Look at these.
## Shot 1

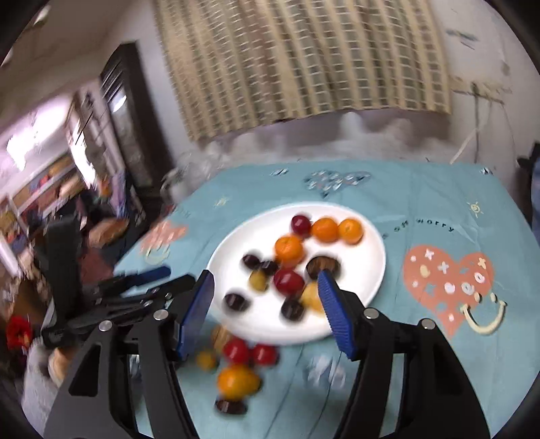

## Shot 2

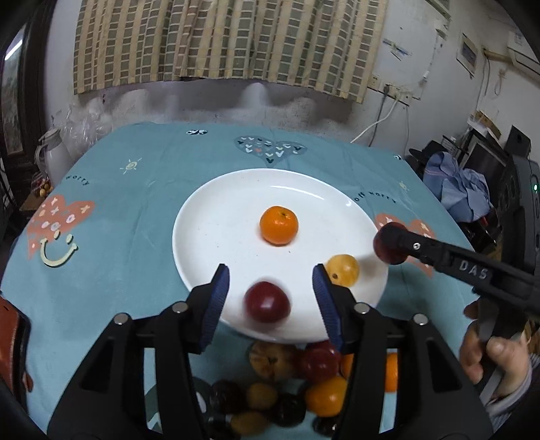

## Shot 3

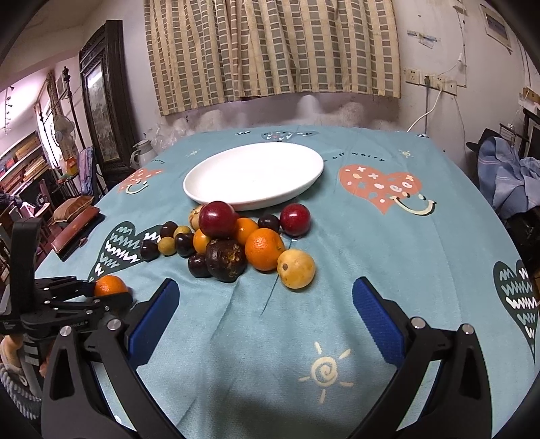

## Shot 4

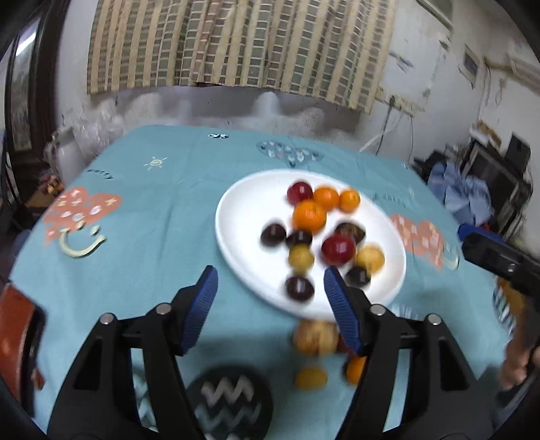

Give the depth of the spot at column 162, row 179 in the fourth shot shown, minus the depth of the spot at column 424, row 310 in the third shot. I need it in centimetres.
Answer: 17.3 centimeters.
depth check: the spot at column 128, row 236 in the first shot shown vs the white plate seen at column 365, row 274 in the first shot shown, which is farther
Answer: The spot at column 128, row 236 in the first shot shown.
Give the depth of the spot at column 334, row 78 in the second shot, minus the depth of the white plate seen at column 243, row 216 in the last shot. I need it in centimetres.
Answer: 41.5 centimeters.
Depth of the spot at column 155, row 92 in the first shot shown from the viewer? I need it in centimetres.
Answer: 117.1 centimeters.
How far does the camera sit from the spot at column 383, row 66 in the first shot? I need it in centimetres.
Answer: 57.6 centimeters.
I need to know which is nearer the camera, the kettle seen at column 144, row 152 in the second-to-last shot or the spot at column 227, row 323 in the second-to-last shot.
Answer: The spot at column 227, row 323 in the second-to-last shot.
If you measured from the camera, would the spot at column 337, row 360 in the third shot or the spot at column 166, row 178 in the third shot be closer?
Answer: The spot at column 337, row 360 in the third shot.
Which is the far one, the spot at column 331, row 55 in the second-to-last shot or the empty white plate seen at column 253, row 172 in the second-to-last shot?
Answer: The spot at column 331, row 55 in the second-to-last shot.
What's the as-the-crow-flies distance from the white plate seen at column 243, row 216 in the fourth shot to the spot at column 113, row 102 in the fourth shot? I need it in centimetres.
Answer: 108.8 centimeters.
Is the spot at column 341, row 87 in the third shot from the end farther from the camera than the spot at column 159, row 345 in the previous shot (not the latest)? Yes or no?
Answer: Yes.
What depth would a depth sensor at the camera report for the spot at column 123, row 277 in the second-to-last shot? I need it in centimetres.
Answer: 22.7 centimeters.
